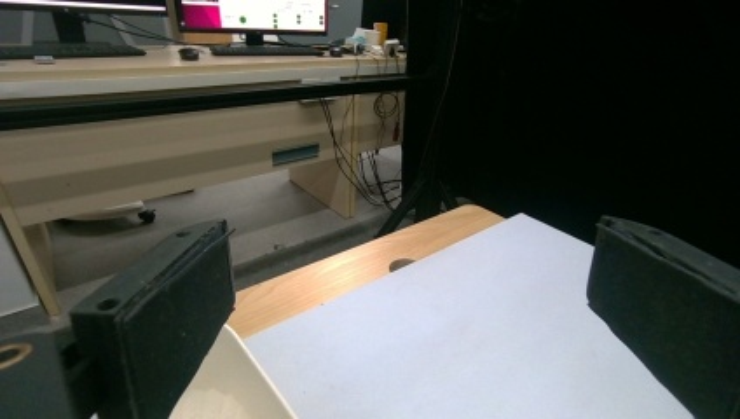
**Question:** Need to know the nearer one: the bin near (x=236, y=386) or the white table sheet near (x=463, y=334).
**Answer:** the bin

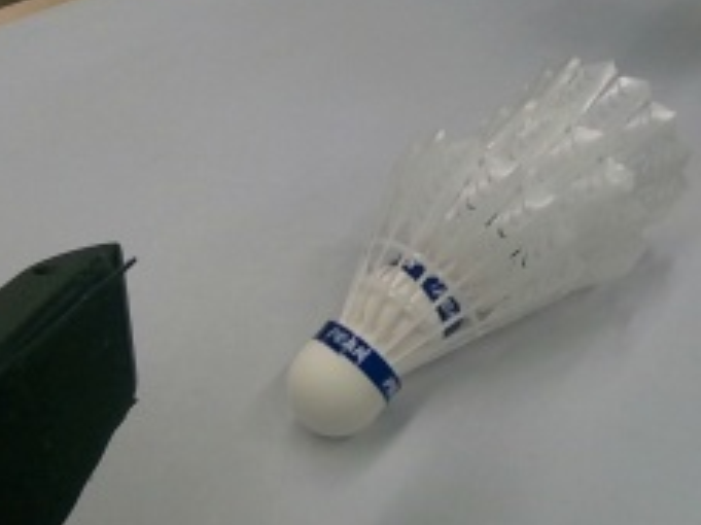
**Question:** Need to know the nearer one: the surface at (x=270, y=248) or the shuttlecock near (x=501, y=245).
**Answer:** the shuttlecock near (x=501, y=245)

